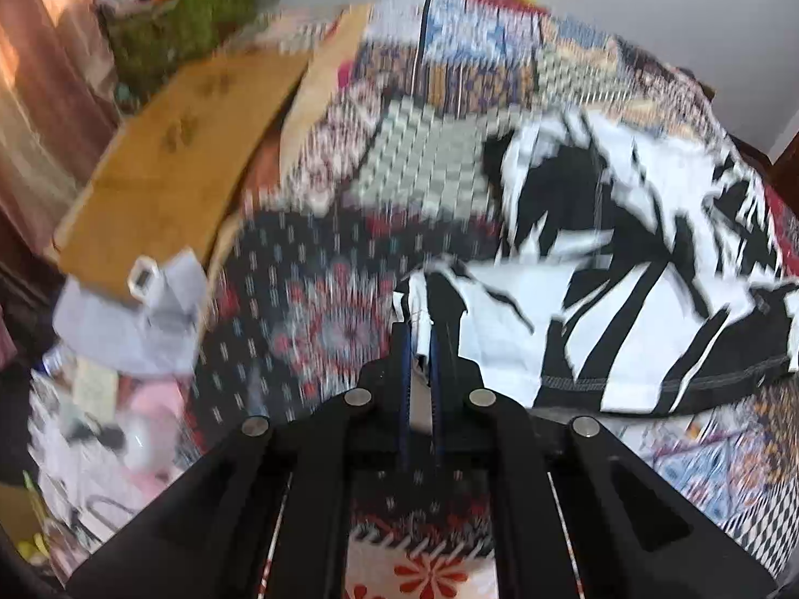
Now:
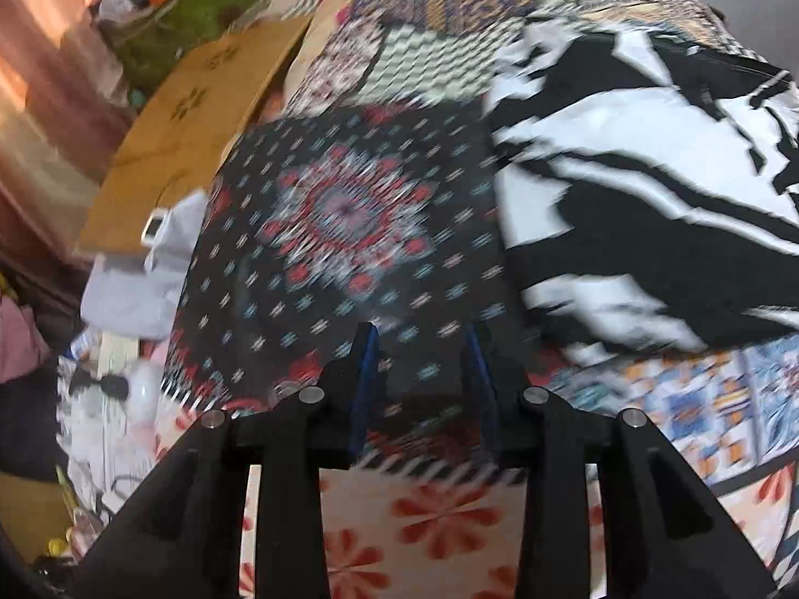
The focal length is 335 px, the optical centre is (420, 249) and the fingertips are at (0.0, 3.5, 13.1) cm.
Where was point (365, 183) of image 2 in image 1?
[366, 305]
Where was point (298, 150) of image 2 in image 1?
[303, 261]
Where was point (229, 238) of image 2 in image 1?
[238, 342]
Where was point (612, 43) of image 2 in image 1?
[608, 161]
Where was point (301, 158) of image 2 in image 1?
[305, 270]
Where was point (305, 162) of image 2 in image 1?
[310, 276]
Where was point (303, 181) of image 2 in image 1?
[308, 297]
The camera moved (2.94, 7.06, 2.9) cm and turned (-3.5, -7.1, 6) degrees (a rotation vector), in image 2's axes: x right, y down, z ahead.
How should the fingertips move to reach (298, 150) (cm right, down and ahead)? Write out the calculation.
Match in image 1: (303, 261)
Lens distortion: too large to triangulate
Depth ≈ 21.7 cm
Right of the camera ≈ -8.6 cm
Down from the camera ≈ -7.0 cm
Offset = (right, down, depth) - fingertips = (-8.6, -7.0, 21.7) - (0.0, 3.5, 13.1) = (-8.6, -10.5, 8.6) cm
If I closed now, would that point be between the fingertips? no
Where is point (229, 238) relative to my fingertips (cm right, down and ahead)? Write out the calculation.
Match in image 1: (238, 342)
Lens distortion: too large to triangulate
Depth ≈ 19.1 cm
Right of the camera ≈ -12.3 cm
Down from the camera ≈ -0.7 cm
Offset = (right, down, depth) - fingertips = (-12.3, -0.7, 19.1) - (0.0, 3.5, 13.1) = (-12.3, -4.2, 6.0) cm
If I closed now, would that point be between the fingertips? no
